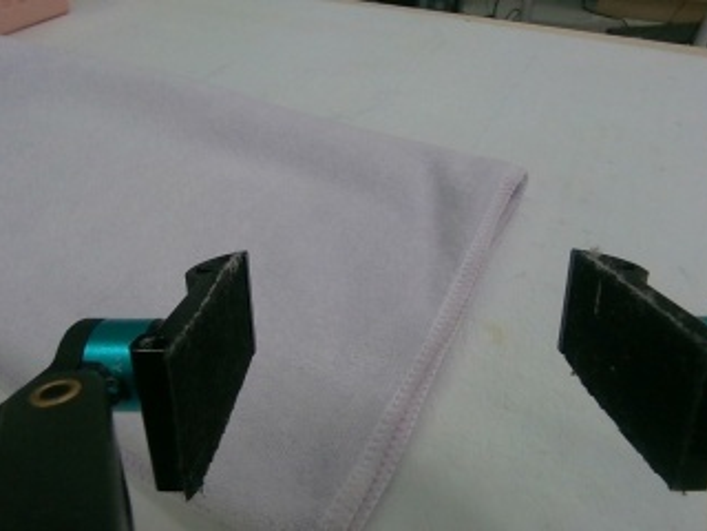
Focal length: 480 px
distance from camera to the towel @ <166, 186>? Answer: About 25.3 centimeters.
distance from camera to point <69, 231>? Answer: About 23.1 centimeters.
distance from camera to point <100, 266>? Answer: About 21.2 centimeters.
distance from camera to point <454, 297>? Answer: About 19.0 centimeters.
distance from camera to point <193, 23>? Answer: About 43.8 centimeters.
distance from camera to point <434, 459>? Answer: About 14.5 centimeters.
